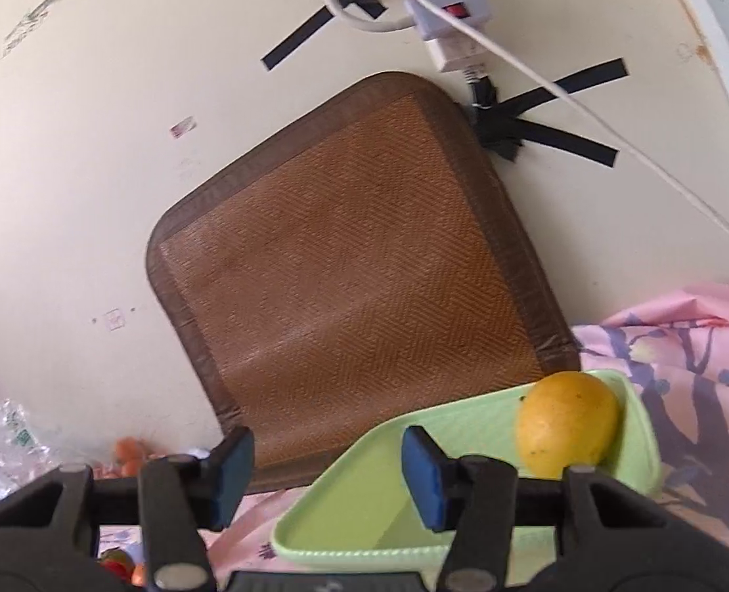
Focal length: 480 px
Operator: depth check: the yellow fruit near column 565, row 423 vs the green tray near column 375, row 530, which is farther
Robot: The green tray
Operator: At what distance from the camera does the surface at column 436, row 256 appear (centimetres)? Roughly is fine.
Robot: Approx. 44 centimetres
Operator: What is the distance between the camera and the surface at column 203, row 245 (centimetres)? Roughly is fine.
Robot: Approx. 51 centimetres
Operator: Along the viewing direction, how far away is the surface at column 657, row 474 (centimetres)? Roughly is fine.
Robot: Approx. 15 centimetres
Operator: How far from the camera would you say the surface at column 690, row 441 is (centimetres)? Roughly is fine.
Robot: Approx. 23 centimetres
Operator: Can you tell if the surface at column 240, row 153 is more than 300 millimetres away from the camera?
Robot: Yes
